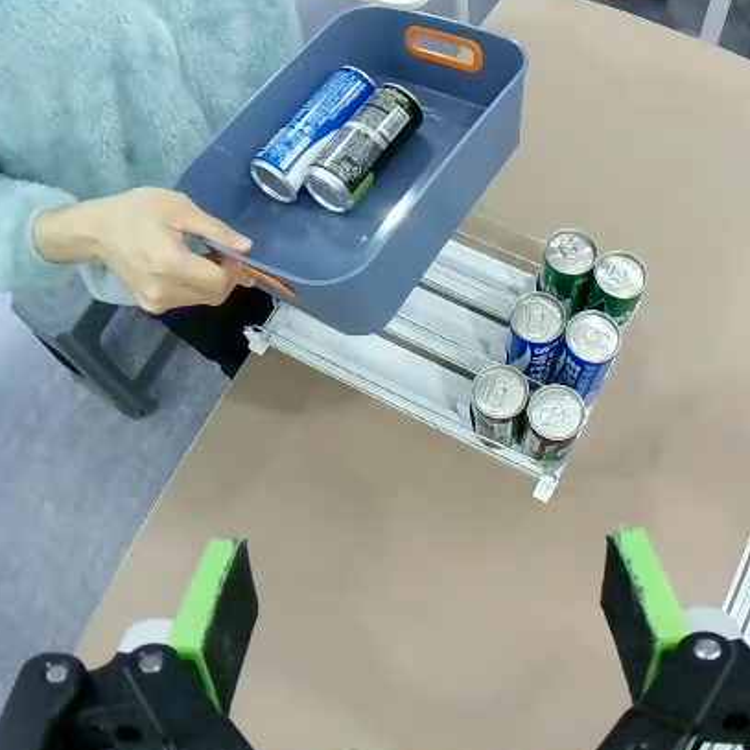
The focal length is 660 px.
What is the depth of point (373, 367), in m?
0.734
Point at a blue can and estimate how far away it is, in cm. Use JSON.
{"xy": [282, 161], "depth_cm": 52.8}
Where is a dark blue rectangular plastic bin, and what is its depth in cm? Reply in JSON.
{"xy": [373, 271], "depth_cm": 45.9}
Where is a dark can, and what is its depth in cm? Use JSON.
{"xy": [343, 170], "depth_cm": 51.8}
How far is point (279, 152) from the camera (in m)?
0.530
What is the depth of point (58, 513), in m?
1.584
